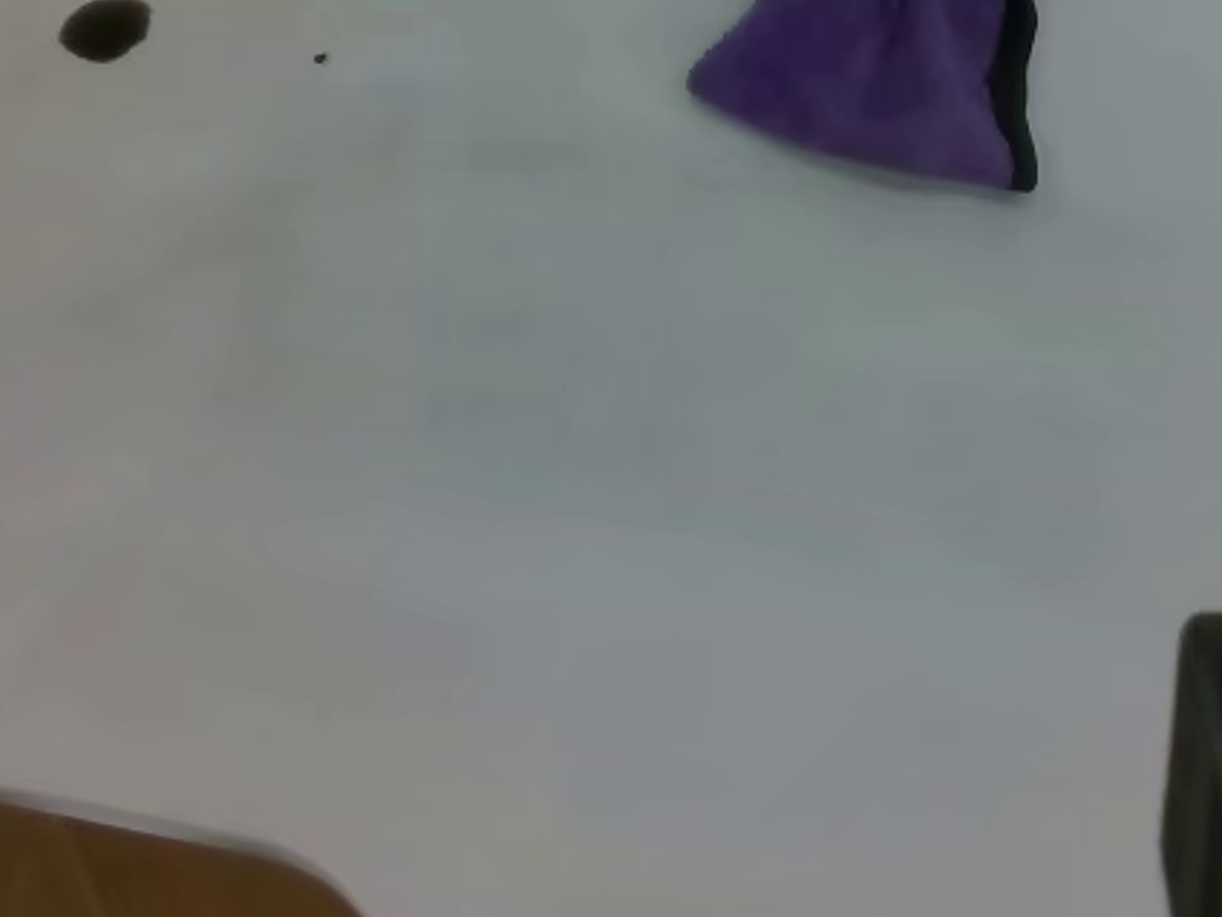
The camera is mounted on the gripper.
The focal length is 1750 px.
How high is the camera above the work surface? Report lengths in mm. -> 462 mm
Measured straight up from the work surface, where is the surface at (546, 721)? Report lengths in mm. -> 0 mm
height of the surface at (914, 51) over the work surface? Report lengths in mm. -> 16 mm
